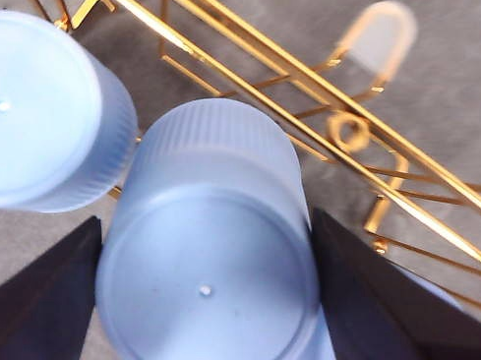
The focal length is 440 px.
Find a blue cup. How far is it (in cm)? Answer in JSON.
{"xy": [208, 270], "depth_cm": 10.8}
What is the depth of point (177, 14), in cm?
28.2
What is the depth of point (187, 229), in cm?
10.7
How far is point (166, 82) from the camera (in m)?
0.279
